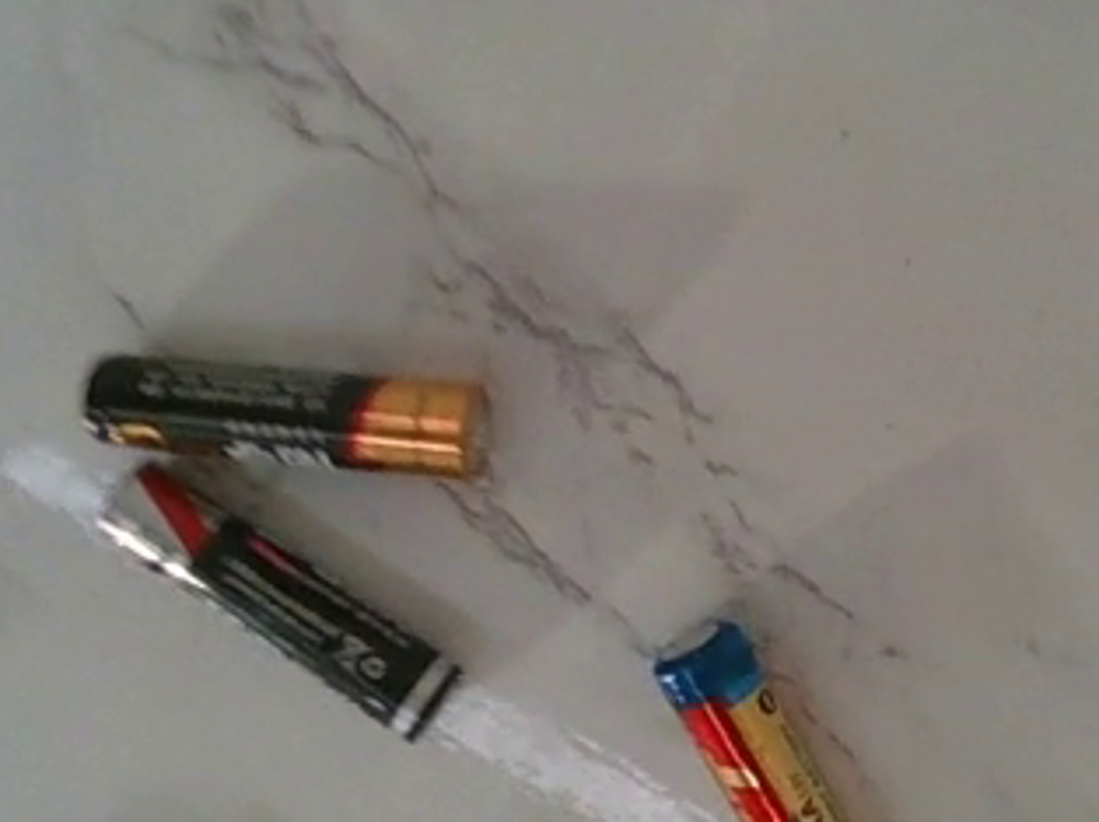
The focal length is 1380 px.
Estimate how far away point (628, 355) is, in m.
0.142
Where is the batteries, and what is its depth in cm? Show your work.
Position in the image: (288, 414)
Edge pixels: (81, 397), (489, 434)
Size in the image = √((489 - 81)² + (434 - 397)²) = 410 px
True size ≈ 4.4 cm
Distance from the camera = focal length · true size / size in the image = 1380 · 4.4 / 410 = 14.8 cm
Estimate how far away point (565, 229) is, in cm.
14.0
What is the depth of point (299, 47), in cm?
14.2
